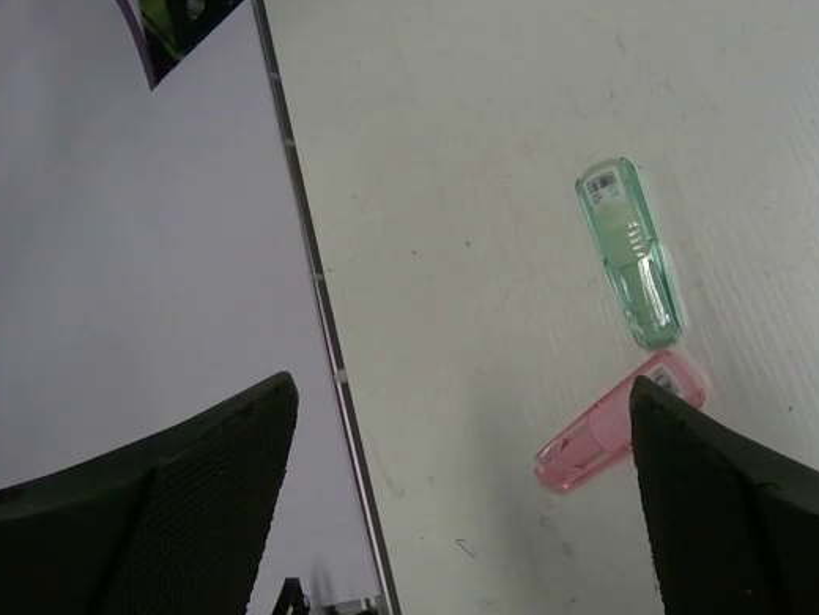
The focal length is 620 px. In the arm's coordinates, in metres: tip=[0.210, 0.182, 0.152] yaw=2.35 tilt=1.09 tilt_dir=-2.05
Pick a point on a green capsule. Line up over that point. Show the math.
Green capsule: pixel (629, 249)
Where the gripper would land: (636, 392)
Gap right in the picture ≈ 0.002 m
Gap up in the picture ≈ 0.060 m
Picture right, in the arm's axes = (cos(yaw), sin(yaw)) = (cos(2.35), sin(2.35)) = (-0.703, 0.711)
Picture up, in the arm's axes = (-sin(yaw), cos(yaw)) = (-0.711, -0.703)
Move = gap right × picture right + gap up × picture up = 0.002 × (-0.703, 0.711) + 0.060 × (-0.711, -0.703) = (-0.044, -0.041) m
Target = tip + move = (0.210, 0.182) + (-0.044, -0.041) = (0.166, 0.141) m
Length of the move = √((-0.044)² + (-0.041)²) = 0.060 m
Lined up to begin with (within 0.02 m)? 0.060 ≥ 0.02, so no
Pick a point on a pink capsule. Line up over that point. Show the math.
Pink capsule: pixel (589, 445)
Where the gripper would land: (636, 392)
Gap right in the picture ≈ -0.018 m
Gap up in the picture ≈ -0.023 m
Picture right, in the arm's axes = (cos(yaw), sin(yaw)) = (cos(2.35), sin(2.35)) = (-0.703, 0.711)
Picture up, in the arm's axes = (-sin(yaw), cos(yaw)) = (-0.711, -0.703)
Move = gap right × picture right + gap up × picture up = -0.018 × (-0.703, 0.711) + (-0.023) × (-0.711, -0.703) = (0.029, 0.003) m
Target = tip + move = (0.210, 0.182) + (0.029, 0.003) = (0.239, 0.185) m
Length of the move = √(0.029² + 0.003²) = 0.029 m
Lined up to begin with (within 0.02 m)? 0.029 ≥ 0.02, so no
